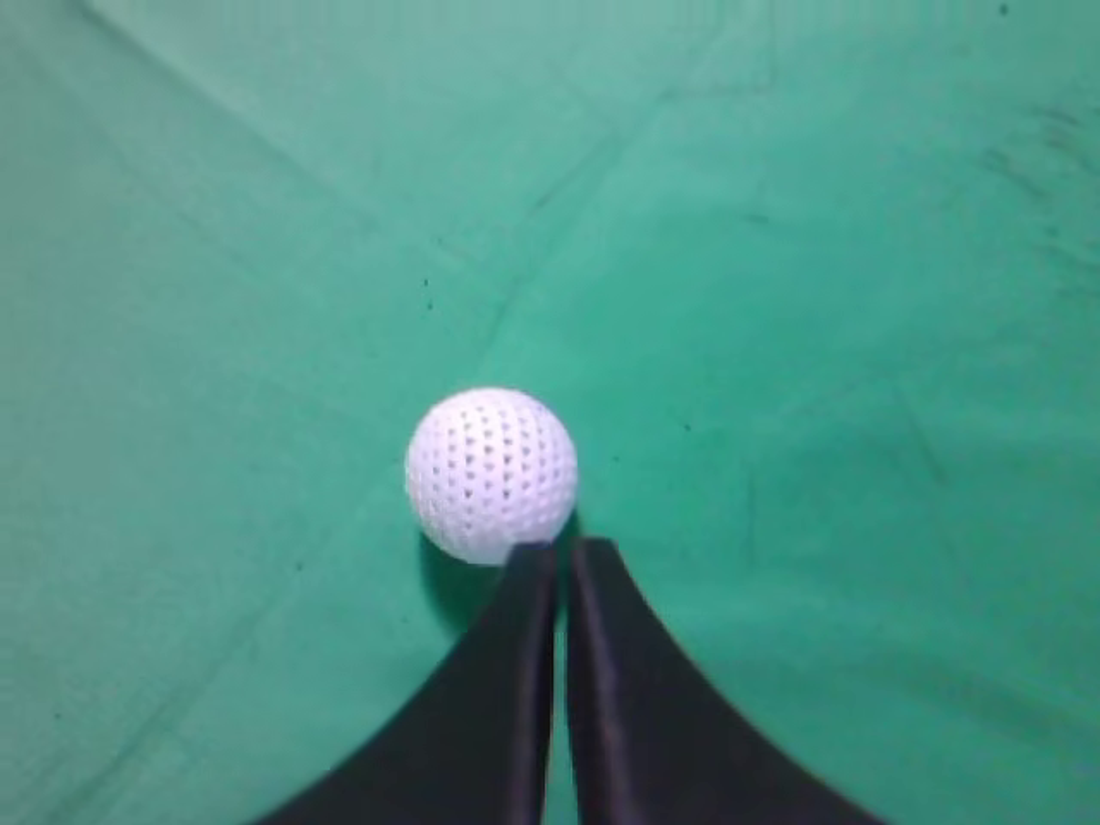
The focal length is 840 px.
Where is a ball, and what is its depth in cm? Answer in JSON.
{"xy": [490, 459], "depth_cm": 17.7}
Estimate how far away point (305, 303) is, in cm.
22.4
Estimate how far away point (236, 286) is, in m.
0.225
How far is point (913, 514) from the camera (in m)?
0.213
